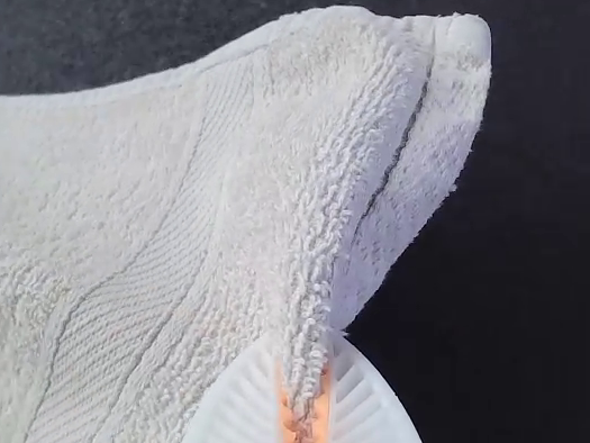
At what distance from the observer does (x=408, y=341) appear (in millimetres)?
196

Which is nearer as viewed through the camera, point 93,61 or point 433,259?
point 433,259

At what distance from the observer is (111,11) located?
10.92 inches

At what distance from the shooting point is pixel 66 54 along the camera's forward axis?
10.90 inches

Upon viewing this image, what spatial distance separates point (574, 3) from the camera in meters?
0.214

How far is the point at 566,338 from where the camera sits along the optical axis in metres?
0.182

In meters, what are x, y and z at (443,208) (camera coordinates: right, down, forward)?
(0.050, -0.005, 0.205)

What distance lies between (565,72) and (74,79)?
0.217 m

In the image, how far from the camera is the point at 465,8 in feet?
0.740

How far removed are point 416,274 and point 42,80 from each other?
202 millimetres

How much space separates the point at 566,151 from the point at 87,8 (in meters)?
0.236

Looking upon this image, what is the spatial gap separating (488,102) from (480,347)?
88 mm

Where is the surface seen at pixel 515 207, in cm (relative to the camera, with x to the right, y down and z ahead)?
(7.5, -0.5, 19.9)

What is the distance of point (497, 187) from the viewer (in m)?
0.202

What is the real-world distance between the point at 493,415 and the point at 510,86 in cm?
11.8

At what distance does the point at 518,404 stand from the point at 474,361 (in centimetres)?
2.1

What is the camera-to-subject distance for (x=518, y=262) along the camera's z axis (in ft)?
0.634

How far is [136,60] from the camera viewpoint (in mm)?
262

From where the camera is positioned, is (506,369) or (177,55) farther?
(177,55)

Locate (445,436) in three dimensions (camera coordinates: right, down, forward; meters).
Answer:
(0.048, 0.069, 0.184)

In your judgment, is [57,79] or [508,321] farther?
[57,79]
